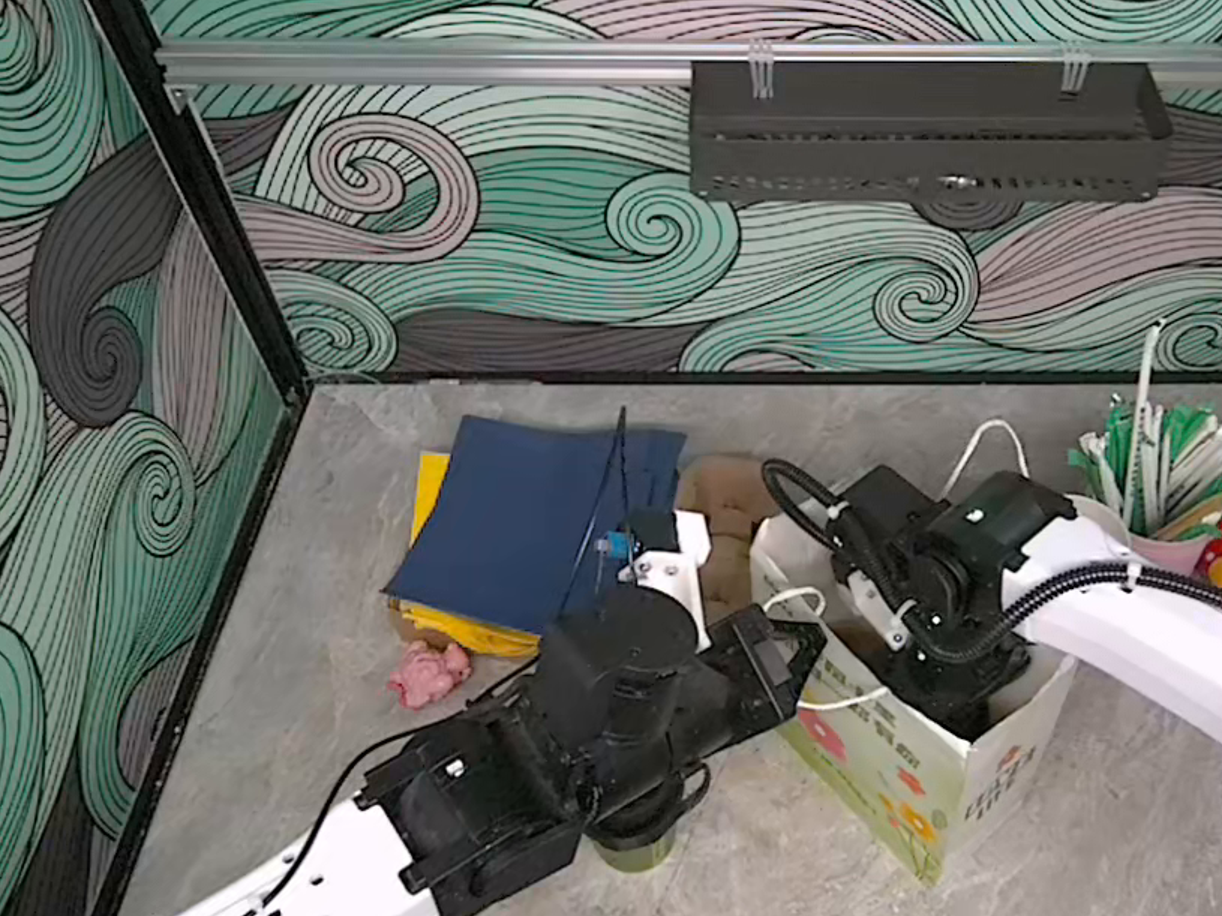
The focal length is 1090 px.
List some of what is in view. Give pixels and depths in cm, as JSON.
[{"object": "green paper coffee cup", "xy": [655, 853], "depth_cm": 84.6}, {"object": "wrapped straws bundle", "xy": [1162, 466], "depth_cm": 93.7}]
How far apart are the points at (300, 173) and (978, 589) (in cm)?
83.0
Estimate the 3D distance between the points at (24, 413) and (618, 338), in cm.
57.0
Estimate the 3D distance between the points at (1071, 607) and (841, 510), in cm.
17.2
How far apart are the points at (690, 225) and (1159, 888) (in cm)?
75.2
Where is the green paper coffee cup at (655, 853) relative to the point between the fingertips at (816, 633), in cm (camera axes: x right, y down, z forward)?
-11.7, 19.4, 14.8
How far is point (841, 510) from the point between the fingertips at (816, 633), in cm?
8.2
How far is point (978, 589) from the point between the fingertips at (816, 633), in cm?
13.2
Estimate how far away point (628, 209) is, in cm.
111.9
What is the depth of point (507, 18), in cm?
94.9
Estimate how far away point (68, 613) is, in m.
0.89
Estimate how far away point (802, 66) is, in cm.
96.1
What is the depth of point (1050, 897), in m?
0.87
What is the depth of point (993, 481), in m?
0.64
